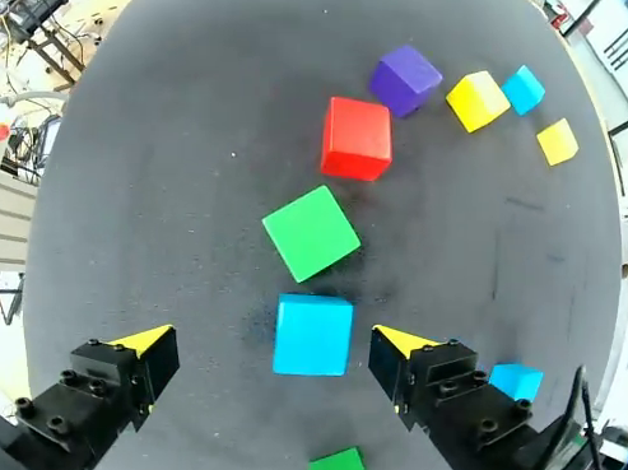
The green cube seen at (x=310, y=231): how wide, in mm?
Roughly 29 mm.
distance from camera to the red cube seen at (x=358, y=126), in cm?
11.1 cm, roughly.
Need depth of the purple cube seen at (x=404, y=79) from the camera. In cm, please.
It's about 11.5 cm away.
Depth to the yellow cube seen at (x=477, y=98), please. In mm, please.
Roughly 119 mm.
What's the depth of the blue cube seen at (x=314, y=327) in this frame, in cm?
The blue cube seen at (x=314, y=327) sits about 9.9 cm away.
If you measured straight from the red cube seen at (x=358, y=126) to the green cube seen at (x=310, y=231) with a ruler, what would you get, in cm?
I'd say 5.3 cm.
